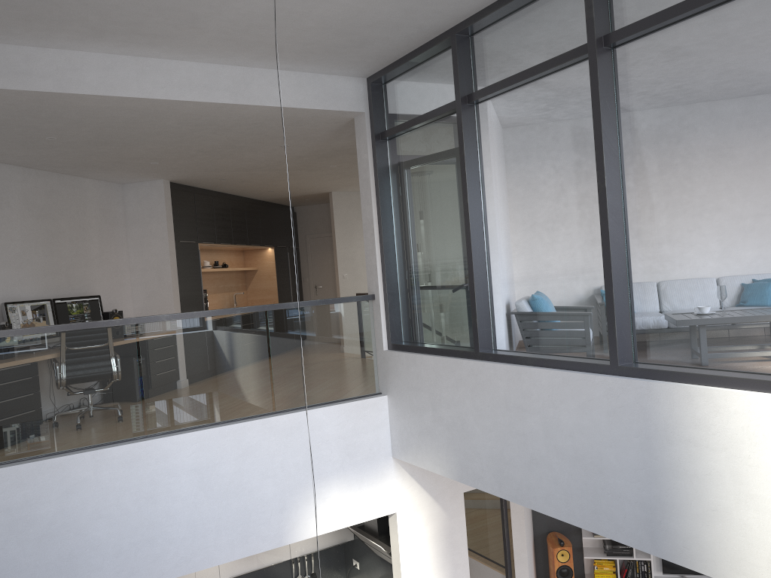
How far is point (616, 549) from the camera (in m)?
8.44
